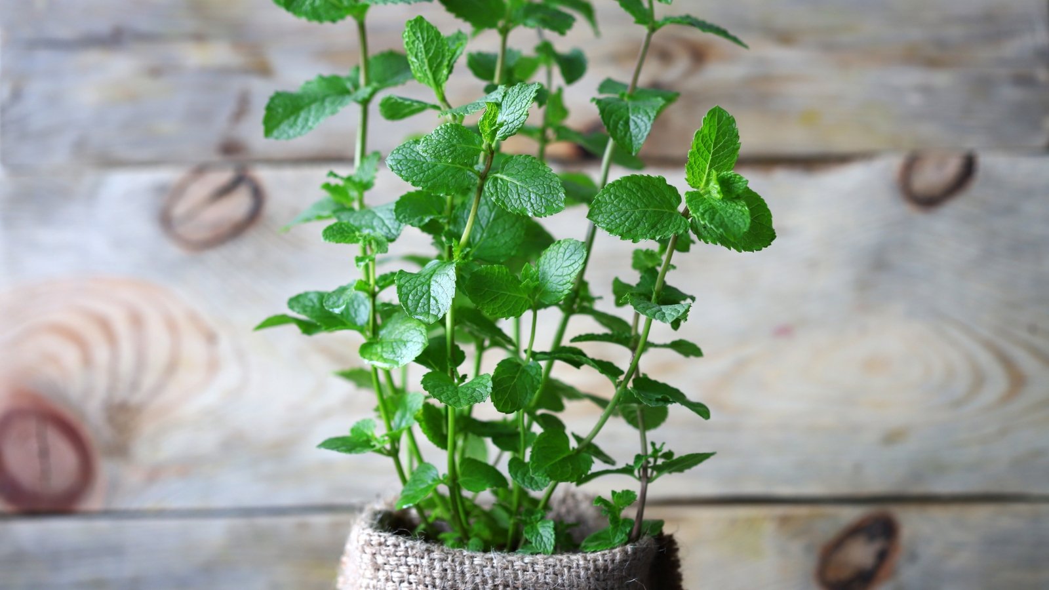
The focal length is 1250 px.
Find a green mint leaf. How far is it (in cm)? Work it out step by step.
Location: (307, 106)
Edges: (263, 128), (356, 81)
Size in the image = √((356 - 263)² + (128 - 81)²) = 104 px
Physical size ≈ 3.8 cm
Distance from the camera = focal length × physical size / size in the image = 1250 × 3.8 / 104 = 45.7 cm
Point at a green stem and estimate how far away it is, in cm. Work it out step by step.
Location: (370, 268)
Edges: (358, 20), (421, 520)
Size in the image = √((421 - 358)² + (520 - 20)²) = 504 px
Physical size ≈ 18.5 cm
Distance from the camera = focal length × physical size / size in the image = 1250 × 18.5 / 504 = 45.9 cm
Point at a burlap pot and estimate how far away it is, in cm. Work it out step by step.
Location: (498, 569)
Edges: (344, 556), (678, 566)
Size in the image = √((678 - 344)² + (566 - 556)²) = 334 px
Physical size ≈ 11.0 cm
Distance from the camera = focal length × physical size / size in the image = 1250 × 11.0 / 334 = 41.2 cm
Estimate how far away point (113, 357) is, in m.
0.670
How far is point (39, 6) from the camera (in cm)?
65.4
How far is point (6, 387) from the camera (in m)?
0.664
